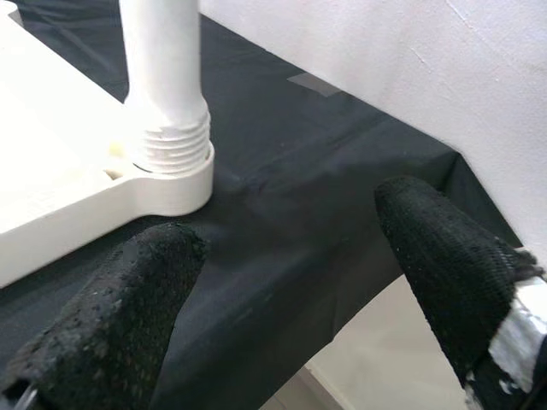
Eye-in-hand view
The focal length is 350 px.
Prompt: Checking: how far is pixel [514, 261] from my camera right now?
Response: Pixel [514, 261] appears at a camera distance of 6.1 cm.

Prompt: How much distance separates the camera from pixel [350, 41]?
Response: Pixel [350, 41] is at a depth of 35.8 cm.

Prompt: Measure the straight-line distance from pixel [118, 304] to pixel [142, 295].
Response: Measured in 3D, the distance from pixel [118, 304] to pixel [142, 295] is 0.7 cm.

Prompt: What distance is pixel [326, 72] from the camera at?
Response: Pixel [326, 72] has a depth from the camera of 39.1 cm.

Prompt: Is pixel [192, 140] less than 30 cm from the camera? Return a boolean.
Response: True

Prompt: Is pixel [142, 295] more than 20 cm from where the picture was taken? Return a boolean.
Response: False

